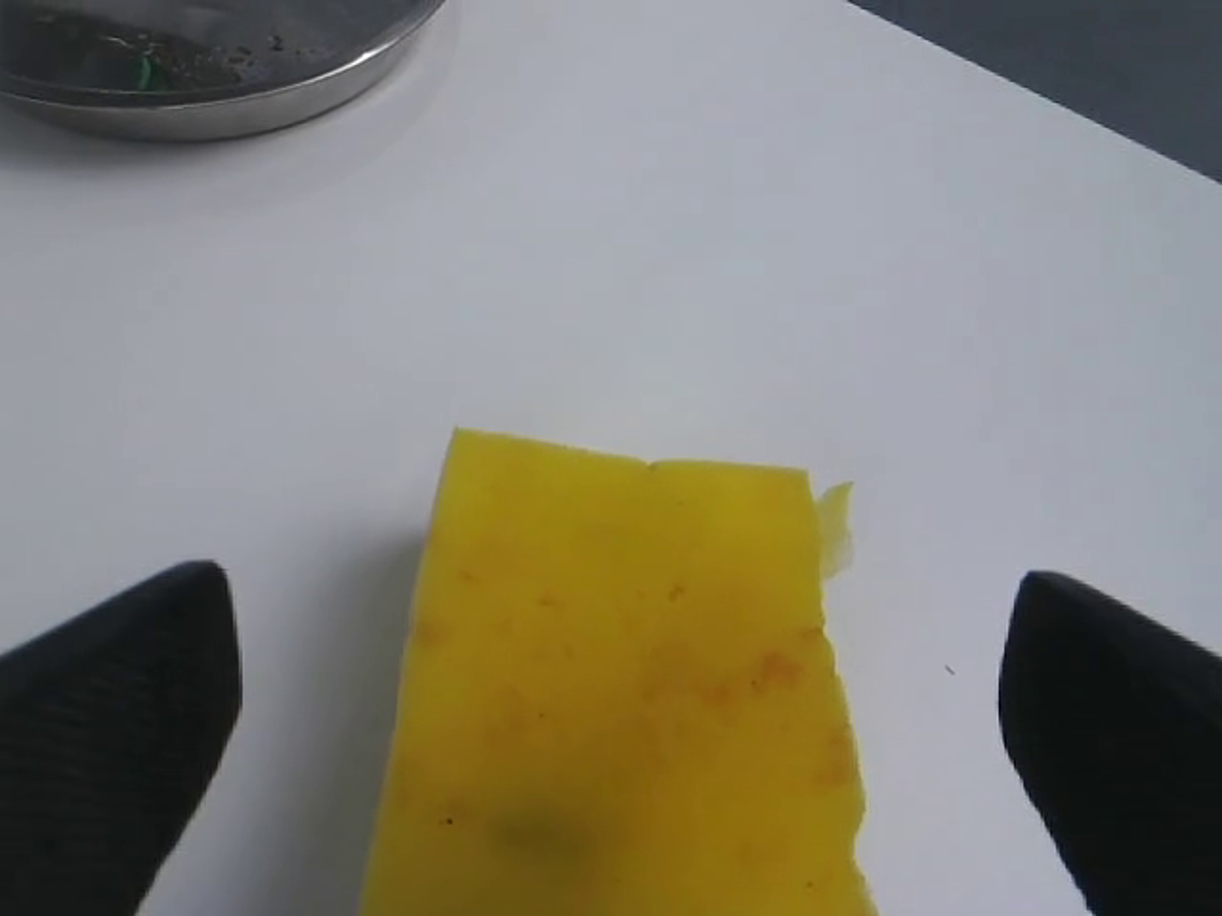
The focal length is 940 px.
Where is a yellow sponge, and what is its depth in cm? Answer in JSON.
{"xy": [625, 735], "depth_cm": 21.0}
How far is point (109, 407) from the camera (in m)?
0.305
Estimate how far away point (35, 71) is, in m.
0.368
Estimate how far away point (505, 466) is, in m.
0.241
